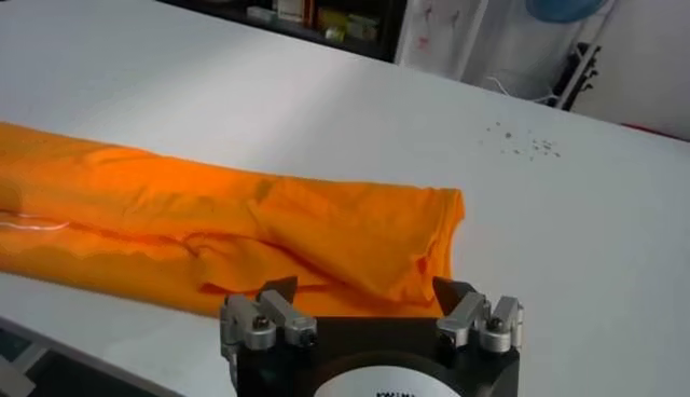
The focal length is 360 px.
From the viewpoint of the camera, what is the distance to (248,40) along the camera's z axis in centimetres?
63.7

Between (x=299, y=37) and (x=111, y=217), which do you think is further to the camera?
(x=299, y=37)

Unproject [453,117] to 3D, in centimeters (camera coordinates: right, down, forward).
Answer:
(15.6, -12.8, 53.3)

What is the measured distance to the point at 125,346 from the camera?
231 millimetres

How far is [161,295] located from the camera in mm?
256

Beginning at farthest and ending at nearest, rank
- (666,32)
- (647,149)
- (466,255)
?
(666,32), (647,149), (466,255)

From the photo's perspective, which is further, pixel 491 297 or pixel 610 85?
pixel 610 85

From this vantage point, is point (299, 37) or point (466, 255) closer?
point (466, 255)

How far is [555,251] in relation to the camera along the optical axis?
0.354m

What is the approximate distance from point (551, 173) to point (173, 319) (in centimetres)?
45.5

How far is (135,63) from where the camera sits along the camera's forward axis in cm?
51.6

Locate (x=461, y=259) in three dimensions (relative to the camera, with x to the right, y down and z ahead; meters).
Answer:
(0.104, 0.052, 0.329)

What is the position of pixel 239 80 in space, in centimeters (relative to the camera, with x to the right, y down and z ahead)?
(-16.0, -17.8, 52.1)

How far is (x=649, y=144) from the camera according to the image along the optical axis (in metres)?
0.564

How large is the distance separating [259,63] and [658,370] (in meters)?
0.601

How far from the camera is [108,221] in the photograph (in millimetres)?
286

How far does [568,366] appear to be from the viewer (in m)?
0.266

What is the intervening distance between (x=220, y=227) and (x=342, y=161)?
165mm

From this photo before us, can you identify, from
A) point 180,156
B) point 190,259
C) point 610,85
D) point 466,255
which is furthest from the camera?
point 610,85

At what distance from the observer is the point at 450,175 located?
1.386 feet

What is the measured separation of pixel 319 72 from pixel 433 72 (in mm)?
1103

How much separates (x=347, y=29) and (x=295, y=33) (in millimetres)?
254

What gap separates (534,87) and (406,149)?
1.630 meters
